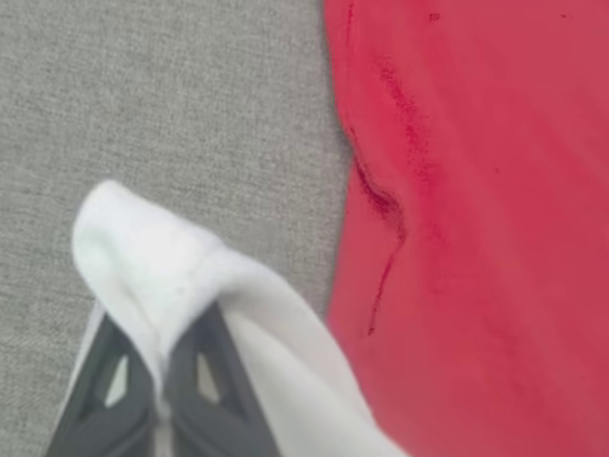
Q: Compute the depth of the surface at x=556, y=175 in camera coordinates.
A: 0.243 m.
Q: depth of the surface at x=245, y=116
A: 0.213 m.
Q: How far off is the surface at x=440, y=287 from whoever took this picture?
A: 0.198 m.
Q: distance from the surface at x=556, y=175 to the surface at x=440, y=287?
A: 0.070 m.
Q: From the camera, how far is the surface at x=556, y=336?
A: 0.201 m.
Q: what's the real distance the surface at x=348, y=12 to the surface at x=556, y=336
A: 0.128 m.
